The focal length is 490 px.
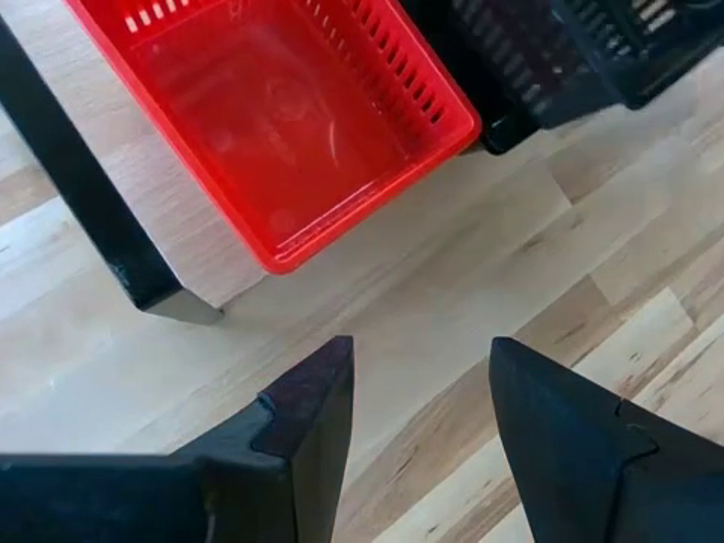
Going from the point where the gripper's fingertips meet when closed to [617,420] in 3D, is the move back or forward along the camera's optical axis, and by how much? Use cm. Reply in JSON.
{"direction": "back", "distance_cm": 4.3}

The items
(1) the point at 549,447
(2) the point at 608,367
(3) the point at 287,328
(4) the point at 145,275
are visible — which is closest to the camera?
(1) the point at 549,447

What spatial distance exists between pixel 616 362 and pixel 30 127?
0.348m

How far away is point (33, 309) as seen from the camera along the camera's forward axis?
0.274 m

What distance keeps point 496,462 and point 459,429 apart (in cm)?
3.4

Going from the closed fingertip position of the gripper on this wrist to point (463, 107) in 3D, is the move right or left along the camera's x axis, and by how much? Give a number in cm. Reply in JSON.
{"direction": "right", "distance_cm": 2.9}

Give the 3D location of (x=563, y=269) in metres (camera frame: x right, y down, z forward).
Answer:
(0.141, -0.002, 0.334)

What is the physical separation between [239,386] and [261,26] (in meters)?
0.205

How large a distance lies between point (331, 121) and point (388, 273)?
0.099 m

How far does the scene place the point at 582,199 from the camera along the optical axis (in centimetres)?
34.5

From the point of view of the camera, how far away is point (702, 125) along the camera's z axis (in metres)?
0.372

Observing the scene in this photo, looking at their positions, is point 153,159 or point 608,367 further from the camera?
point 608,367

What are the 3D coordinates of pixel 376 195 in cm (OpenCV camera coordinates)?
(0.6, -3.2, 20.7)

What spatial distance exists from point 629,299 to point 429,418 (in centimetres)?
17.1

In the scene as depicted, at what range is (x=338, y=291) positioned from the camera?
12.01 inches

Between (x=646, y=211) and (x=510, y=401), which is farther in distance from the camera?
(x=646, y=211)

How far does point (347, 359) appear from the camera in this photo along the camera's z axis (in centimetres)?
9.3

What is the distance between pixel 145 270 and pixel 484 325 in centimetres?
24.1

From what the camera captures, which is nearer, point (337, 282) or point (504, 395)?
point (504, 395)

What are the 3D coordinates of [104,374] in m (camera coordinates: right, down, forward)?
(-0.142, 0.057, 0.276)

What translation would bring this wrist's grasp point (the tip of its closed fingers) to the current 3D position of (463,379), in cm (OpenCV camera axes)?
(5.0, 5.0, 20.3)

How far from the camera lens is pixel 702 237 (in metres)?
0.359

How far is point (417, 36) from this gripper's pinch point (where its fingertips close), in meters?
0.158

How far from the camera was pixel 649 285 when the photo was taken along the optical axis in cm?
34.5

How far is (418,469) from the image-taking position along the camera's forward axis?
0.983 ft

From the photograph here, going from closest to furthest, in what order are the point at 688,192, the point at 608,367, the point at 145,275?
the point at 145,275 → the point at 608,367 → the point at 688,192

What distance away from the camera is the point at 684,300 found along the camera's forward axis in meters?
0.348
